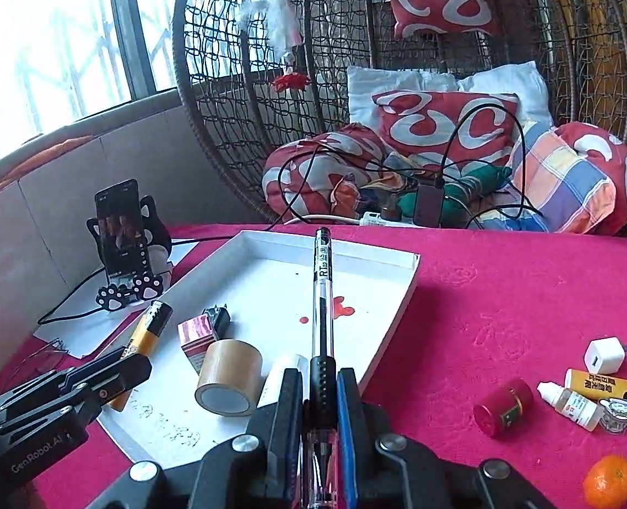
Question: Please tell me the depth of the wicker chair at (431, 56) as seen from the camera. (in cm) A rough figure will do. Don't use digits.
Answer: eighty-seven centimetres

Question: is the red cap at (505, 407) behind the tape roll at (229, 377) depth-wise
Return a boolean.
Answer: false

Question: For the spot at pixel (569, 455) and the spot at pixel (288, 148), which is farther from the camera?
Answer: the spot at pixel (288, 148)

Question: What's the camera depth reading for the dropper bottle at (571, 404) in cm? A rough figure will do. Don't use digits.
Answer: eighteen centimetres

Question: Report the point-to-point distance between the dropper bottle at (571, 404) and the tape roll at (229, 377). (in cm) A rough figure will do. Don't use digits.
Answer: twenty-six centimetres

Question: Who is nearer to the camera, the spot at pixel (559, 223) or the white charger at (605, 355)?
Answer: the white charger at (605, 355)

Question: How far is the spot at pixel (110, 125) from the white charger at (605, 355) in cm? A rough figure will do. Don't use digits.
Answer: eighty-four centimetres

